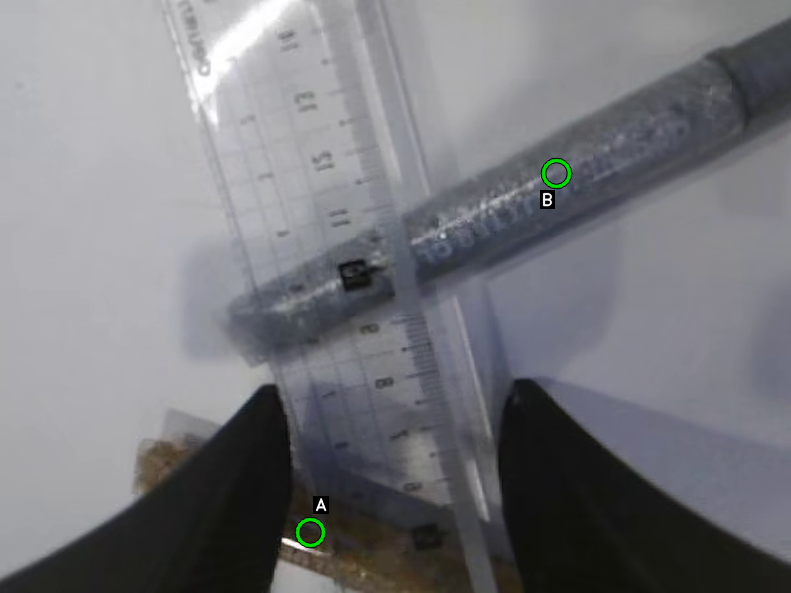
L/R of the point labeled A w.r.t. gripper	left
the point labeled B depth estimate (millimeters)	99
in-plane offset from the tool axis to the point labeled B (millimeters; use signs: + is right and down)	(27, -47)
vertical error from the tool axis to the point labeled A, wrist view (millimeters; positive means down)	23
